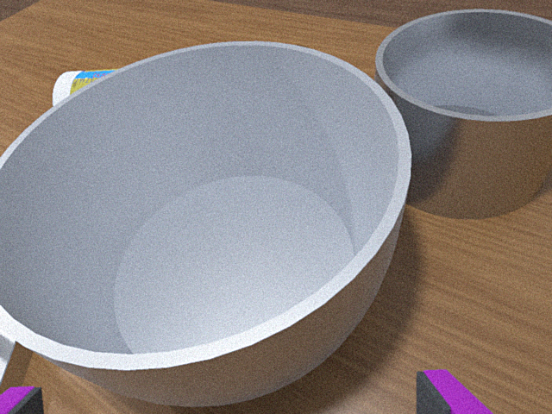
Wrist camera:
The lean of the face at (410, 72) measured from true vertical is 0 degrees.
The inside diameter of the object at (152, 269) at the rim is 18.6 cm.
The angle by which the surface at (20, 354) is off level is 90 degrees.
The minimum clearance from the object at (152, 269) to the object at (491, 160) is 2.2 cm.
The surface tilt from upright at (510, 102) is 0 degrees.
